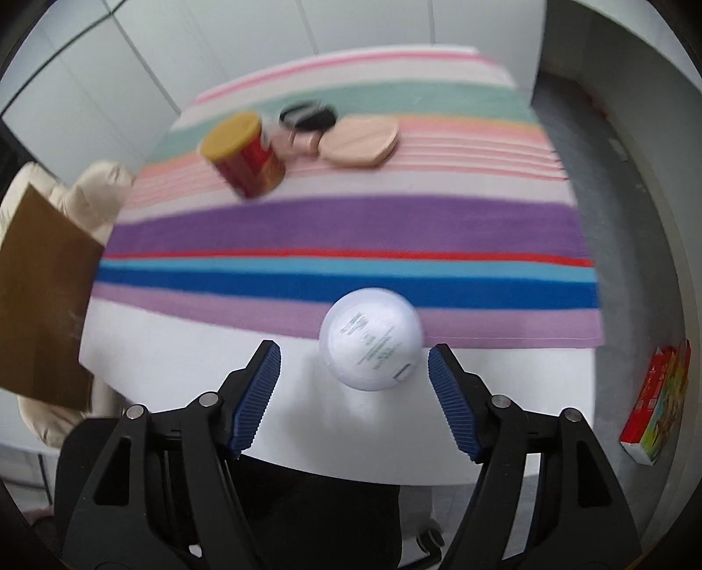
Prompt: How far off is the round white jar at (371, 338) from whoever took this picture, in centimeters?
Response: That's 13.3 centimeters.

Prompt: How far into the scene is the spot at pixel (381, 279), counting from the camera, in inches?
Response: Looks like 6.8 inches.

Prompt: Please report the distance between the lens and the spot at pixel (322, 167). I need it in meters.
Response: Somewhere near 0.223 meters.

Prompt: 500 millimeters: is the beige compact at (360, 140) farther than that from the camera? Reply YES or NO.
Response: NO

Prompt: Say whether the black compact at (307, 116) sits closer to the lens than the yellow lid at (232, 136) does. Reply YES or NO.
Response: NO

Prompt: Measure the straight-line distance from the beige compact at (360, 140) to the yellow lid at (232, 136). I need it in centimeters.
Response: Just about 10.6 centimeters.

